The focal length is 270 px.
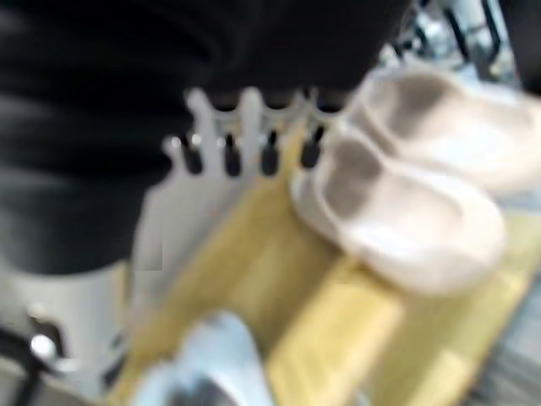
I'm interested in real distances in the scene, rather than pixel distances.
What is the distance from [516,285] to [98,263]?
43.8 cm

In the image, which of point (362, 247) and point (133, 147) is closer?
point (133, 147)

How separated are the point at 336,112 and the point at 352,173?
15.6 cm

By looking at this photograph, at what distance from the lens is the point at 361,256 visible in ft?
0.766

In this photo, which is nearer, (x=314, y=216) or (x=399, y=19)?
(x=399, y=19)

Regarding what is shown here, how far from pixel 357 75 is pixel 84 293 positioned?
0.114 meters

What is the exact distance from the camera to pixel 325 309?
0.808 feet

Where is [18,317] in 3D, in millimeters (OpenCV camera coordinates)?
(-332, 141, 366)

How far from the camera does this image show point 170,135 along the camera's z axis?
0.223 feet

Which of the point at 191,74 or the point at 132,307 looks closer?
the point at 191,74

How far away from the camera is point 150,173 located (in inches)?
2.71

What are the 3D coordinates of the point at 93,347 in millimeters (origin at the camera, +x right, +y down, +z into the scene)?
(-69, 55, 112)

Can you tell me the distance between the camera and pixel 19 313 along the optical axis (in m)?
0.366

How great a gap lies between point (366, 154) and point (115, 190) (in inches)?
9.42

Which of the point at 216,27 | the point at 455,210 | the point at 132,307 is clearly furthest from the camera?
the point at 132,307

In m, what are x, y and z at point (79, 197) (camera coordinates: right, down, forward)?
(-0.041, -0.004, 0.062)

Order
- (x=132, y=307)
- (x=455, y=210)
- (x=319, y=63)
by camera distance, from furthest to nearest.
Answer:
(x=132, y=307)
(x=455, y=210)
(x=319, y=63)

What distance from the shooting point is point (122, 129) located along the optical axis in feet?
0.190

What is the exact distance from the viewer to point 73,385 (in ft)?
0.423

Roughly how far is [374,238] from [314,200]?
66mm

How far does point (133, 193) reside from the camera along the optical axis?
69 mm

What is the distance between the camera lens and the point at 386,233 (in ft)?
0.739
